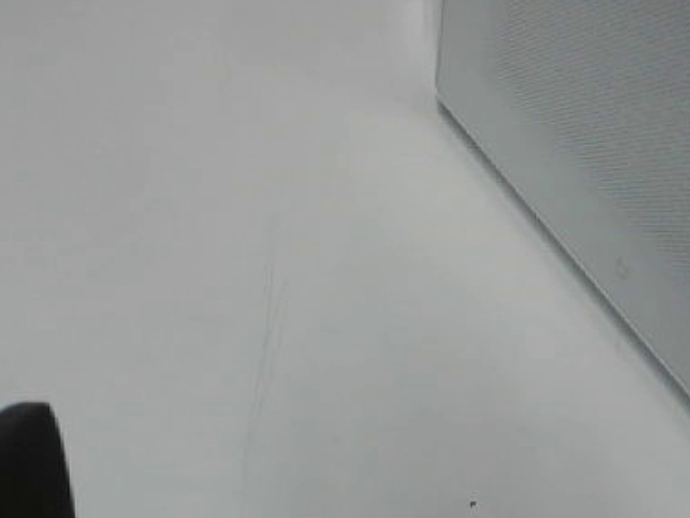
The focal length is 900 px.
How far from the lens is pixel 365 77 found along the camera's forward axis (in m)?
0.523

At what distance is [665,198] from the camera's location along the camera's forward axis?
34.0 cm

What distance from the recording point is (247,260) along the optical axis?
438 millimetres

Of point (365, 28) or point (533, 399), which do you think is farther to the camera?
point (365, 28)

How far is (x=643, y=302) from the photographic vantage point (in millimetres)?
390

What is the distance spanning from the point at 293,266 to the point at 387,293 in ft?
0.156

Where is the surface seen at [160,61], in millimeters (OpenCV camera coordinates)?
(-108, -116, 541)

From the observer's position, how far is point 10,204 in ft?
1.535

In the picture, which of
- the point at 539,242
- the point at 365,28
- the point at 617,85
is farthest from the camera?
the point at 365,28

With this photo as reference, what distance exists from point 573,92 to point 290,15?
0.246 metres

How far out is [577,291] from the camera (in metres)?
0.415

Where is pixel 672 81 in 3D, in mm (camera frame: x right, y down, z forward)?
(116, -63, 310)

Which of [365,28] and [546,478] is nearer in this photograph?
[546,478]

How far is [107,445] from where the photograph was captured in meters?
0.377

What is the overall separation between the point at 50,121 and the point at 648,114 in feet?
1.073

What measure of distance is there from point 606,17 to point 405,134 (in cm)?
17.3

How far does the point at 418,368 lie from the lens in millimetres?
393

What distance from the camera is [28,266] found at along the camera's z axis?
0.441 meters

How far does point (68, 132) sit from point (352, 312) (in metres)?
0.197

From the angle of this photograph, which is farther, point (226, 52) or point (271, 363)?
point (226, 52)

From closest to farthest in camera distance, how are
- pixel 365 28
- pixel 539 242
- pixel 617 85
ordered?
1. pixel 617 85
2. pixel 539 242
3. pixel 365 28

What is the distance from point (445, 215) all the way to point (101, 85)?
0.217 meters

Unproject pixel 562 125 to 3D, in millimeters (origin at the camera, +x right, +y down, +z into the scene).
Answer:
(97, -60, 394)
